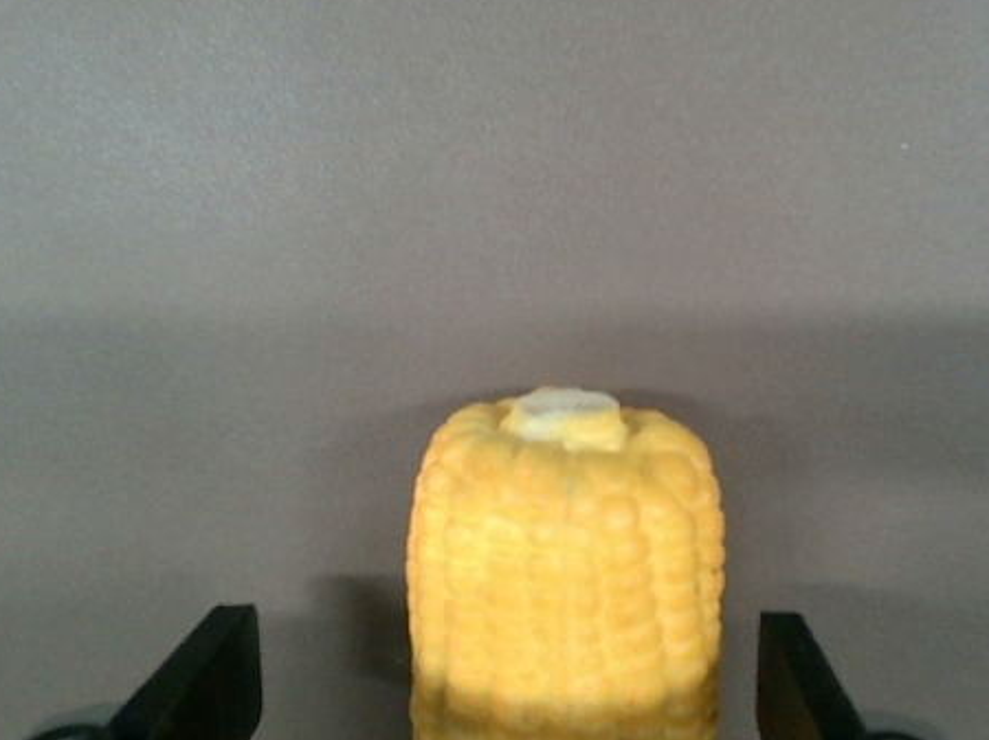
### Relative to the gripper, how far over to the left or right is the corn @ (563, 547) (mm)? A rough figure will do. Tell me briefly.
9 mm right, approximately.

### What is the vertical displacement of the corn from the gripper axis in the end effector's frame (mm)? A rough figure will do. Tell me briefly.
32 mm up in the tool frame.

